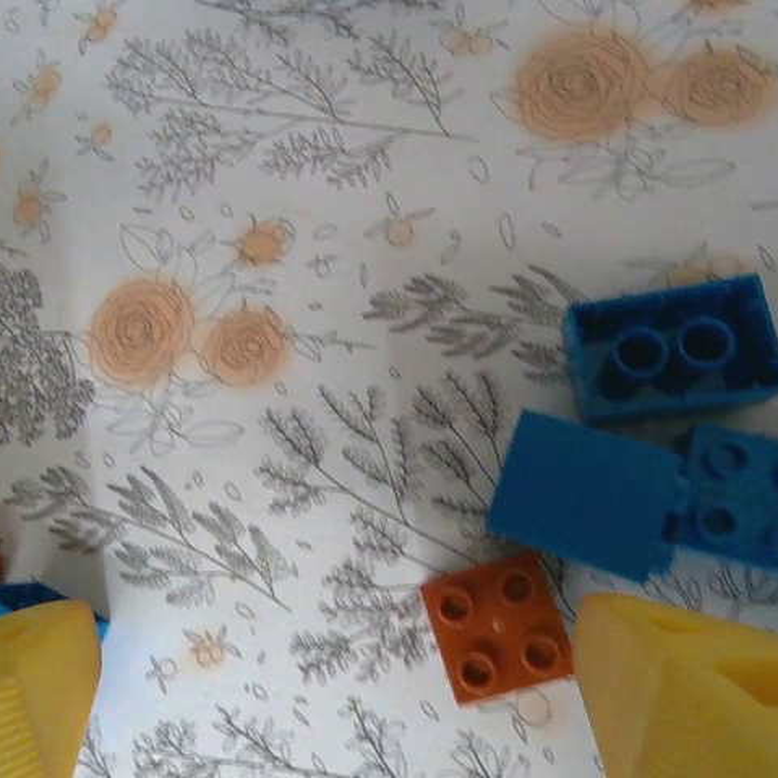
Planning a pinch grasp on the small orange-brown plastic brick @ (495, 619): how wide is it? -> 0.031 m
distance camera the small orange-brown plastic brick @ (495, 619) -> 0.160 m
